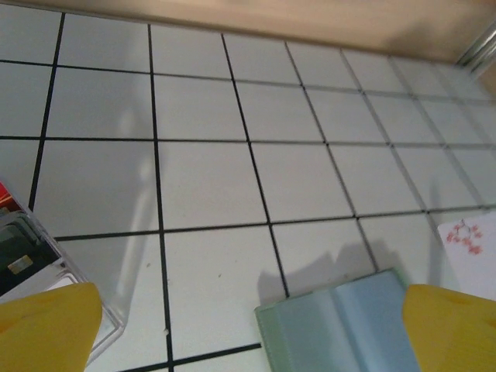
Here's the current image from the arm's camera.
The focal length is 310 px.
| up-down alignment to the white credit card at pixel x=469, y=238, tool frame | down 45 mm |
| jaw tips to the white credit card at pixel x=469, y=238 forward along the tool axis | 94 mm |
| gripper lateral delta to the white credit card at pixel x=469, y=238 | right 143 mm |
